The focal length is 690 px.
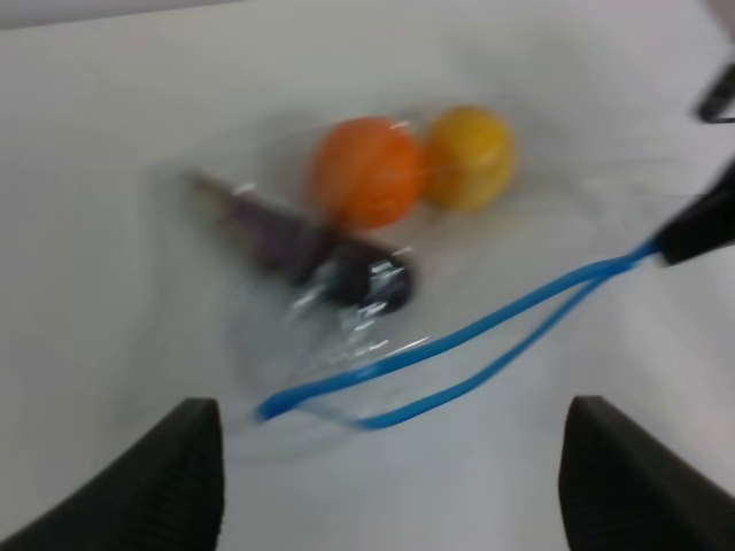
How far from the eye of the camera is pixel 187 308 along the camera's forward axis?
44.0 centimetres

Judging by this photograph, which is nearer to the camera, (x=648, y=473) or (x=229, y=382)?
(x=648, y=473)

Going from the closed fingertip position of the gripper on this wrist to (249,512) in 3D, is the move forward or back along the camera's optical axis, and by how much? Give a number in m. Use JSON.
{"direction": "forward", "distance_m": 0.269}

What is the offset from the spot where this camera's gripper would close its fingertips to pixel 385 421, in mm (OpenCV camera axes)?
(4, 60, 316)

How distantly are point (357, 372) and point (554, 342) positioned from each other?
15.7 cm

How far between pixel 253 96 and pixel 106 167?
0.129 m

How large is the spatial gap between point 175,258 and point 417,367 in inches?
6.90

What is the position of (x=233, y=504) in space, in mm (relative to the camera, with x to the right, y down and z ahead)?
(-78, 126, 392)

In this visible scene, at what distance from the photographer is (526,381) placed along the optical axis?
0.488 metres

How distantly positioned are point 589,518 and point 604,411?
0.017m

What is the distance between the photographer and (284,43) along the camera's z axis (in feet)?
1.919

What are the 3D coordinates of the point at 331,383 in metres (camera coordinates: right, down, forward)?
(-0.027, 0.066, 0.441)

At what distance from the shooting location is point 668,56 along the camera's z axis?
72.0 cm

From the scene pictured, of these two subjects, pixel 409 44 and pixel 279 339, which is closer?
pixel 279 339

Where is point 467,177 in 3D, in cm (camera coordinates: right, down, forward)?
(6.7, -7.3, 49.5)

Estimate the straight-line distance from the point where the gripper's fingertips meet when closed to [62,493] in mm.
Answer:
306

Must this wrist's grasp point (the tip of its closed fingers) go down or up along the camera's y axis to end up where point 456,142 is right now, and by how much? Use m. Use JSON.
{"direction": "up", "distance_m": 0.126}

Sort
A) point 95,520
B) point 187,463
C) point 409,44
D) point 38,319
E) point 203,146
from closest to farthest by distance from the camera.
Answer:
1. point 95,520
2. point 187,463
3. point 38,319
4. point 203,146
5. point 409,44

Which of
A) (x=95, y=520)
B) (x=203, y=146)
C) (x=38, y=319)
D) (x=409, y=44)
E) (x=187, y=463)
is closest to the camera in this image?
(x=95, y=520)

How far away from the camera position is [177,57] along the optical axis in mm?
535

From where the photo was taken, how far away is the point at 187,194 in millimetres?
480

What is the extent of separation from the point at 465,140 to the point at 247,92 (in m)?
0.177

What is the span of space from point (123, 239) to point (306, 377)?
14.7 centimetres

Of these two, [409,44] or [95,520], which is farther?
[409,44]

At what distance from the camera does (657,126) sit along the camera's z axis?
656 millimetres

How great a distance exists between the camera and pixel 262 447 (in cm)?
41.2

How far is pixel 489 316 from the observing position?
0.502 metres
